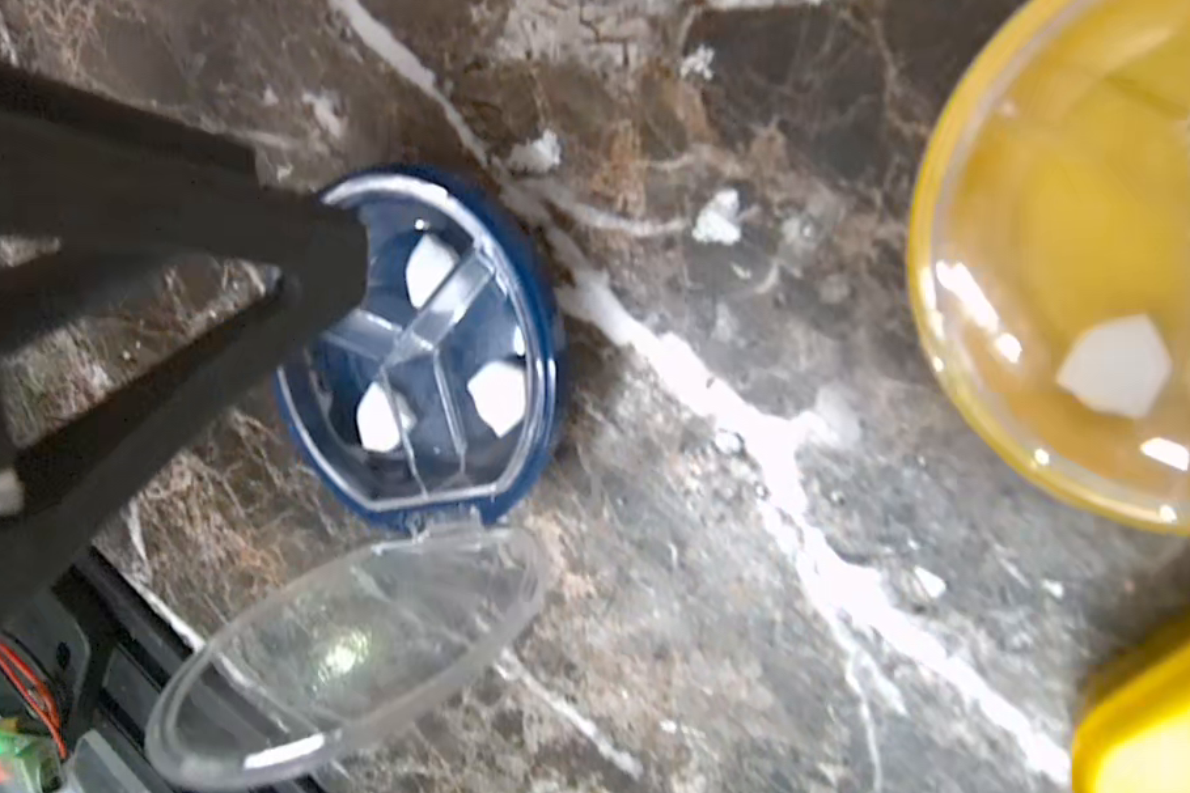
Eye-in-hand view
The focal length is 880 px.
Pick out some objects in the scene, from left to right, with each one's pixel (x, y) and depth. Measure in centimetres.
white pill: [382, 418], 19.7 cm
white pill: [432, 261], 18.2 cm
blue round pill box: [436, 399], 19.2 cm
white pill: [498, 391], 18.5 cm
white pill: [1119, 367], 12.9 cm

